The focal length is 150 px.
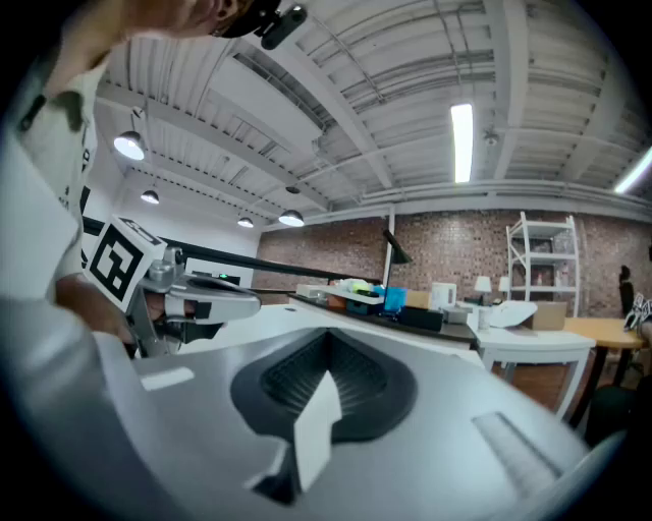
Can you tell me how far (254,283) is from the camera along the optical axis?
563.3cm

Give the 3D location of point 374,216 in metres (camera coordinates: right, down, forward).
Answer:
(1.058, -0.866, 3.369)

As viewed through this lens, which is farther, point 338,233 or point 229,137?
point 338,233

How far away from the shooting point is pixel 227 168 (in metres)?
2.922

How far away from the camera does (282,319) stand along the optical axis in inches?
20.86

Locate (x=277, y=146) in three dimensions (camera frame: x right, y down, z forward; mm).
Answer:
(-899, -1919, 2311)

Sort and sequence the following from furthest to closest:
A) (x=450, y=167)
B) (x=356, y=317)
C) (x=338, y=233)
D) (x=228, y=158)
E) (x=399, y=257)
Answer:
(x=338, y=233), (x=228, y=158), (x=450, y=167), (x=399, y=257), (x=356, y=317)

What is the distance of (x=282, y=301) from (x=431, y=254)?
3.647 metres

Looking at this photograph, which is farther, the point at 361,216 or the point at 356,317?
the point at 361,216

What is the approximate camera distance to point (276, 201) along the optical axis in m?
4.494

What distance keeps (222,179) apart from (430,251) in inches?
204.64

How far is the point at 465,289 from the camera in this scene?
6.450 feet

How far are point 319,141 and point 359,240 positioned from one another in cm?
222.1

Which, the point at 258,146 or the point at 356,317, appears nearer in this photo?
the point at 356,317

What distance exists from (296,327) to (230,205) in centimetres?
580.6

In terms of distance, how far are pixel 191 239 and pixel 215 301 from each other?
567.3cm

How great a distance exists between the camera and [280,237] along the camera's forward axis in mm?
5678

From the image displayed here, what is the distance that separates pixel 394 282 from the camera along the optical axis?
109.56 inches

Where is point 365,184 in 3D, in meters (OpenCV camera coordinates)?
(0.806, -1.513, 3.119)

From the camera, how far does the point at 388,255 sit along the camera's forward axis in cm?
281.5

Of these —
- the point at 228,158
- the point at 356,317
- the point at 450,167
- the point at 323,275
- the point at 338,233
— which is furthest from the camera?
the point at 338,233

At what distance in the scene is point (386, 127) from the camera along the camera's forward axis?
5.585ft

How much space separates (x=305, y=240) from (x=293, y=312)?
4.183m
